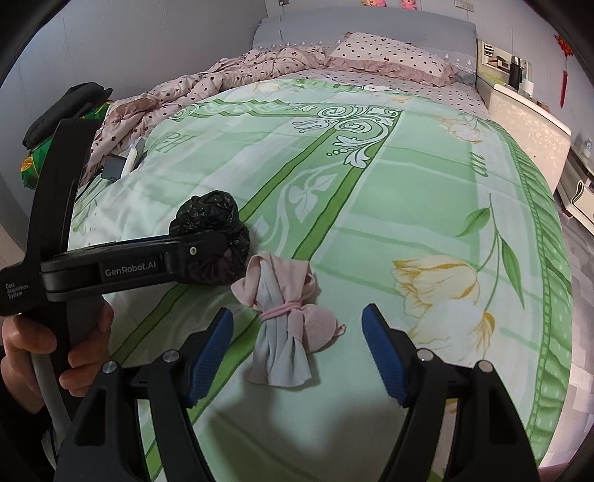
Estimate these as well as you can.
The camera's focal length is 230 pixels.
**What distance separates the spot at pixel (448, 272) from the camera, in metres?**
about 0.141 m

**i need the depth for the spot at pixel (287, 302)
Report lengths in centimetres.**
about 13.4 cm

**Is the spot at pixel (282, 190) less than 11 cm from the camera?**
no

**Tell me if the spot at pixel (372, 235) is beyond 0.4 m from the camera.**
no

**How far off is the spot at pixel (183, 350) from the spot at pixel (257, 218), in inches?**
about 6.5 in

